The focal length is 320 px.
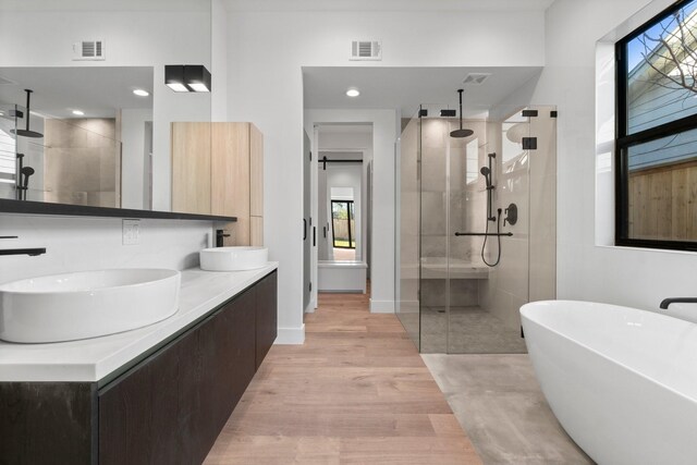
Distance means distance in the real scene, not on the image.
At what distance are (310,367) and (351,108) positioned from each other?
2.95 meters

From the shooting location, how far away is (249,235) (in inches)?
106

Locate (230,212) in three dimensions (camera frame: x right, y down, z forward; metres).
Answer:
(-0.97, -0.16, 2.66)

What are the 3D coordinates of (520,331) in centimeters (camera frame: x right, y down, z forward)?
(152, 88, 287)

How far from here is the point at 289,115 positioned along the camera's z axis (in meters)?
2.96

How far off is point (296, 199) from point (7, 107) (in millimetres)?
2028

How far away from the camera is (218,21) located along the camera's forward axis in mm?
2666

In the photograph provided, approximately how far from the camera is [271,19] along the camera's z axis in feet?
9.64

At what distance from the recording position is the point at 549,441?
63.2 inches

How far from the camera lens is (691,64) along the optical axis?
6.27 ft

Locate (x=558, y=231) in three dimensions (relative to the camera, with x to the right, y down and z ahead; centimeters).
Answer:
(178, -1, 275)

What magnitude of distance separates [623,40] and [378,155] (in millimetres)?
2350

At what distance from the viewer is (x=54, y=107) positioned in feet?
3.72

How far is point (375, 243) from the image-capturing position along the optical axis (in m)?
4.01

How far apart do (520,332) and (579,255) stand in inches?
33.1

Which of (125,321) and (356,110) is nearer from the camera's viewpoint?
(125,321)

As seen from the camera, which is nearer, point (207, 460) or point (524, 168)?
point (207, 460)

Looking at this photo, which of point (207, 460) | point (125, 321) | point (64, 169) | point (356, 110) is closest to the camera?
point (125, 321)

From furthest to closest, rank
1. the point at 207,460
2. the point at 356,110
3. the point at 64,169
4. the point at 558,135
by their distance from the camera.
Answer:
the point at 356,110, the point at 558,135, the point at 207,460, the point at 64,169

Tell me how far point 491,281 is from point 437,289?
704mm

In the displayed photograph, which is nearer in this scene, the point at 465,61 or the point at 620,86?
the point at 620,86

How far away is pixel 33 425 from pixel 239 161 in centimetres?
222

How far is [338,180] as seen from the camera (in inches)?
219
